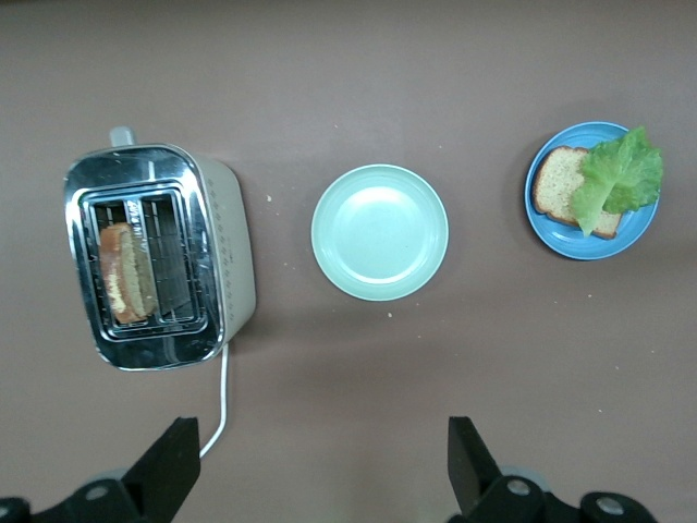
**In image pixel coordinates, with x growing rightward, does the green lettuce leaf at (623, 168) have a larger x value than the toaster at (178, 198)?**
Yes

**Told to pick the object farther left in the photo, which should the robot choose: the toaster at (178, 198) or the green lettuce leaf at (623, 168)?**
The toaster

